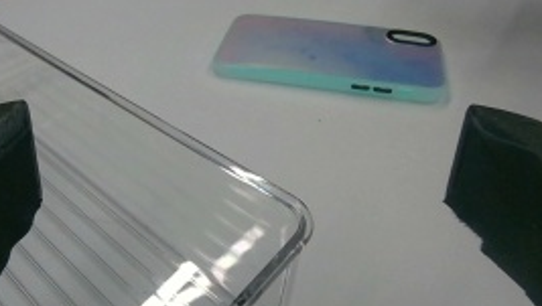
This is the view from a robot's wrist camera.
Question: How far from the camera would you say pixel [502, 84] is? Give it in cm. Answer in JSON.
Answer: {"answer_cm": 29.4}

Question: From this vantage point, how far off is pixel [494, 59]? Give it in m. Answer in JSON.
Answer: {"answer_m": 0.315}

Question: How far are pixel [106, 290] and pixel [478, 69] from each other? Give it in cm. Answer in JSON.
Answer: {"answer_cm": 26.4}

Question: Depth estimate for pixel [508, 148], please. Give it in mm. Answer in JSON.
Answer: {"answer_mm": 80}

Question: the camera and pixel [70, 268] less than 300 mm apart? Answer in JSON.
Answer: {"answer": true}

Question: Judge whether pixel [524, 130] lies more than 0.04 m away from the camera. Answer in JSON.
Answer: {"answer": true}

